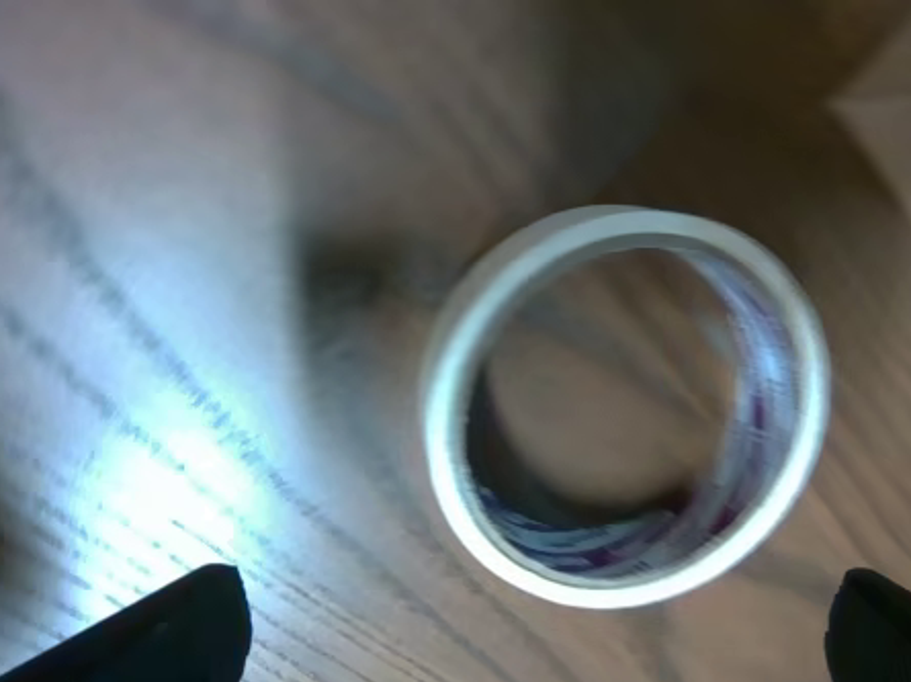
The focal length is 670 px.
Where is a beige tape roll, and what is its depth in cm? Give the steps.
Pixel: (625, 564)
Edges: (422, 407), (828, 407)
Size in the image = 828 − 422 = 406 px
Actual size ≈ 9.0 cm
Distance from the camera = focal length × actual size ÷ size in the image = 670 × 9.0 ÷ 406 = 14.9 cm
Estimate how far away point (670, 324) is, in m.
0.164
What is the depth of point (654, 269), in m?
0.159
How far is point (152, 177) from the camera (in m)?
0.130
